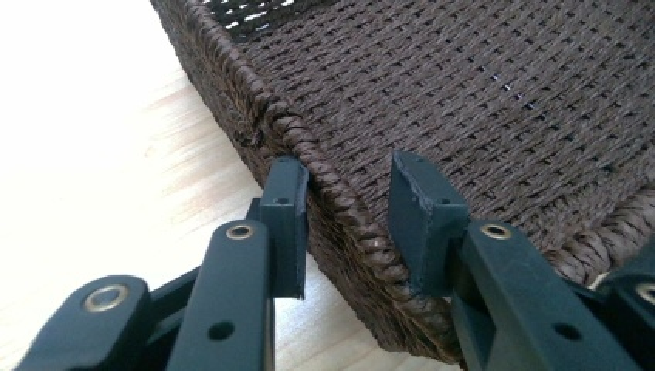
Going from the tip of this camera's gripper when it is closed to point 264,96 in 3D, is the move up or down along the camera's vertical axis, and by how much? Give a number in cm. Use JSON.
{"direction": "up", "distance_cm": 3.4}

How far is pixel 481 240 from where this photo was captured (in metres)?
0.072

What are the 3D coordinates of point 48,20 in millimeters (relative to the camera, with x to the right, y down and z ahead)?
(-243, -144, 291)

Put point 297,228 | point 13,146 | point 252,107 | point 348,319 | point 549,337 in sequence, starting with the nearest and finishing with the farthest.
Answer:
1. point 549,337
2. point 297,228
3. point 252,107
4. point 348,319
5. point 13,146

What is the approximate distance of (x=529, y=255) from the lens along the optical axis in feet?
0.221

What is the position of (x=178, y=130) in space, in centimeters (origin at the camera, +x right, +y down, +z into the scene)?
(-10.8, -4.0, 24.1)

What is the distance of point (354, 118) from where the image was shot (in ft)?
0.728

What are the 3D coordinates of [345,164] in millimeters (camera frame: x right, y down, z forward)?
(11, -13, 205)

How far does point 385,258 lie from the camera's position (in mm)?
92

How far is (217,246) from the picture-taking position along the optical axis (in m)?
0.070

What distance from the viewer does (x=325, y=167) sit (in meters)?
0.105

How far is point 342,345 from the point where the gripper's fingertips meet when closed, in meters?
0.109

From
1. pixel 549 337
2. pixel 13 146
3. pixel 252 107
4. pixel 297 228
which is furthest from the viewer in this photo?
pixel 13 146

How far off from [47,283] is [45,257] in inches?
0.66

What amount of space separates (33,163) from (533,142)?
13.11 inches

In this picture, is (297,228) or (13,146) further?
(13,146)

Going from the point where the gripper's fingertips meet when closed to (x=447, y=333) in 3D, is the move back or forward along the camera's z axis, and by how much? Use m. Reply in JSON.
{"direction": "back", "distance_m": 0.027}

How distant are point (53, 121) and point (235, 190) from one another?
0.503 feet

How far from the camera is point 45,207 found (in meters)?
0.216

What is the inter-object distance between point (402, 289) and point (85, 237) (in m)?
0.208

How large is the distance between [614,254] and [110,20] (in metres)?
0.374

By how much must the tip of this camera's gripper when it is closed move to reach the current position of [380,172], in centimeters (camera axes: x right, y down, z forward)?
(2.2, -1.0, 9.0)

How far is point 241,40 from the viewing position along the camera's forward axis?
0.844 ft

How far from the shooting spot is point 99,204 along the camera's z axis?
21.7 centimetres

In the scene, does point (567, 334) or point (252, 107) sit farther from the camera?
point (252, 107)

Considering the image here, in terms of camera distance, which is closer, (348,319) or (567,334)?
(567,334)

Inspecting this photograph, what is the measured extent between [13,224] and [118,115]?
0.315 ft
